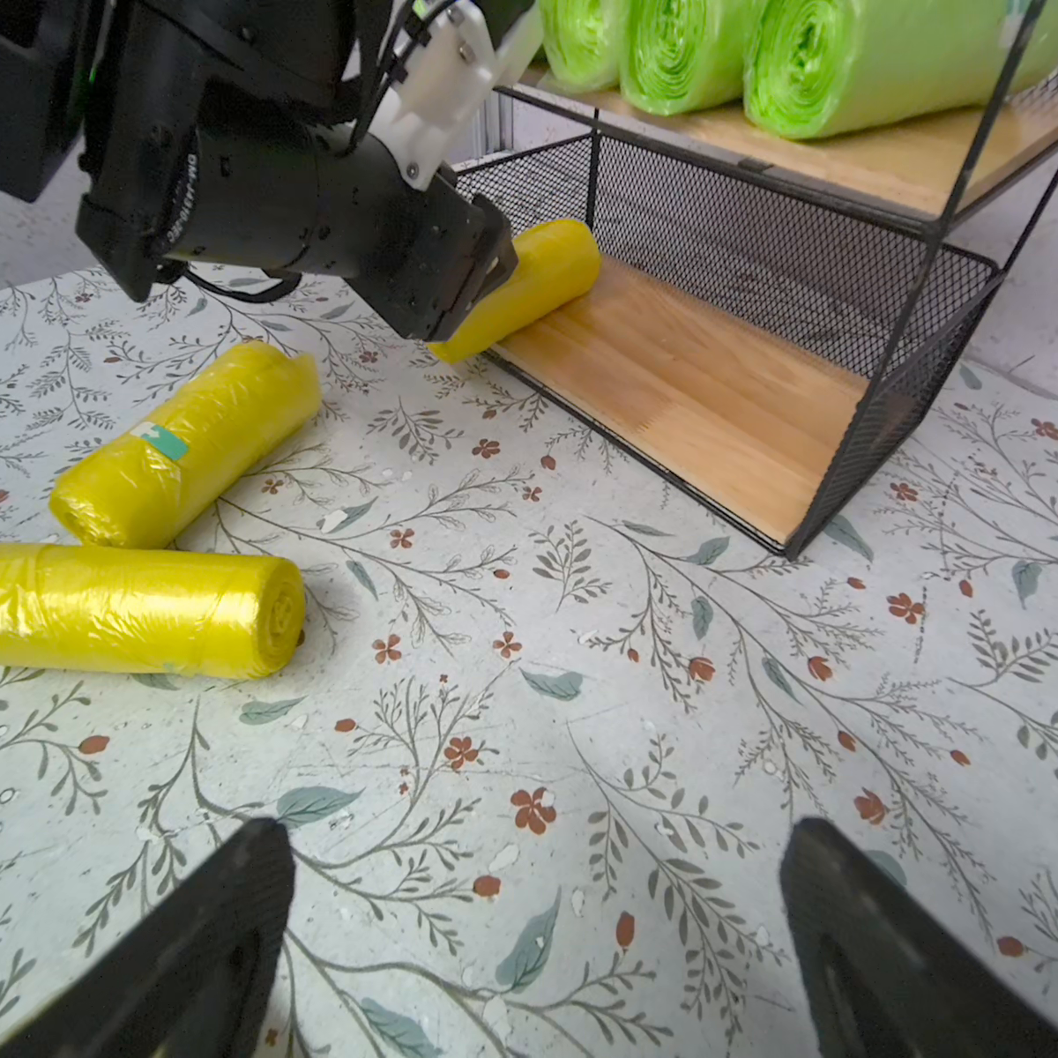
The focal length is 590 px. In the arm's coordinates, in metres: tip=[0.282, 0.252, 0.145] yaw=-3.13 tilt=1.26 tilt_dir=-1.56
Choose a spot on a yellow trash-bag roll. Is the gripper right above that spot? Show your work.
Yellow trash-bag roll: at (33, 604)
Where the gripper would land: (539, 1008)
Error right in the image ≈ -0.201 m
Error up in the image ≈ 0.109 m
Image right, in the arm's axes = (cos(yaw), sin(yaw)) = (cos(-3.13), sin(-3.13)) = (-1.000, -0.012)
Image up, in the arm's axes = (-sin(yaw), cos(yaw)) = (0.012, -1.000)
Move = error right × image right + error up × image up = -0.201 × (-1.000, -0.012) + 0.109 × (0.012, -1.000) = (0.202, -0.107) m
New position = tip + move = (0.282, 0.252) + (0.202, -0.107) = (0.484, 0.145) m
Length of the move = √(0.202² + (-0.107)²) = 0.229 m
Lined up (within 0.02 m)? 0.229 ≥ 0.02, so no
